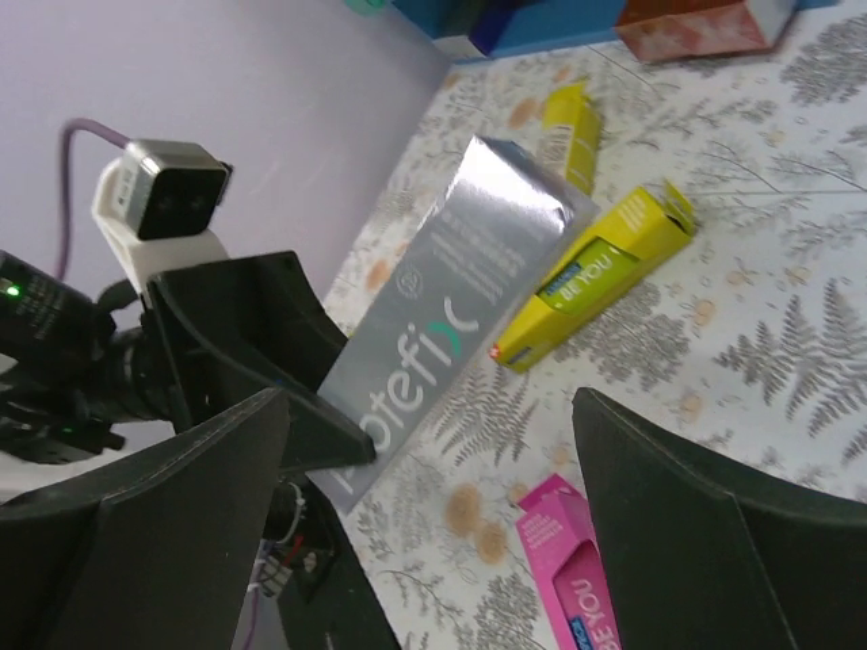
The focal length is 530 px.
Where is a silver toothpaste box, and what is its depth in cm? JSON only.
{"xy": [507, 217], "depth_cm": 16.5}
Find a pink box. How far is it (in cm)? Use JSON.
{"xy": [556, 528], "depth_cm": 30.3}
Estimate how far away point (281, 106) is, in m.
0.729
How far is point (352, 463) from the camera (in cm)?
21.6
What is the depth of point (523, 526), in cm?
32.2
